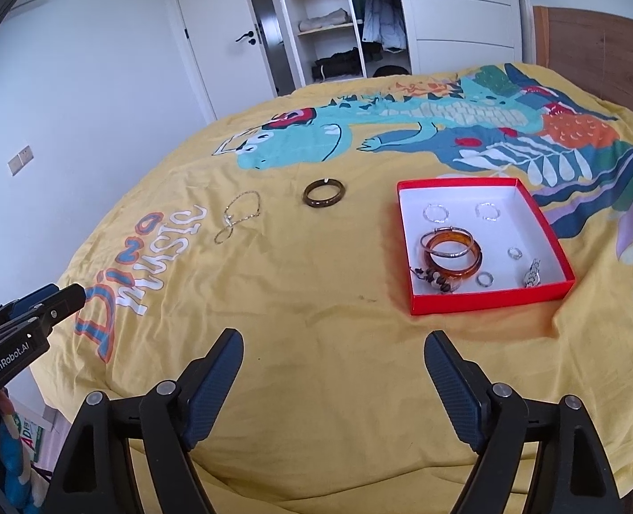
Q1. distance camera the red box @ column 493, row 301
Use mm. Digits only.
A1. 243

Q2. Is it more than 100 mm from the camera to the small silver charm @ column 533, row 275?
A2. yes

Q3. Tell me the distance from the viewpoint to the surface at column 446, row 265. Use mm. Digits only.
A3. 304

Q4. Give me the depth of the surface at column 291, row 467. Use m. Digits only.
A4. 0.19

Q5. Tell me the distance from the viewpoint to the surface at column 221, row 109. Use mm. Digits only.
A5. 2131

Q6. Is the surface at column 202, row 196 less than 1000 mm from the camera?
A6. yes

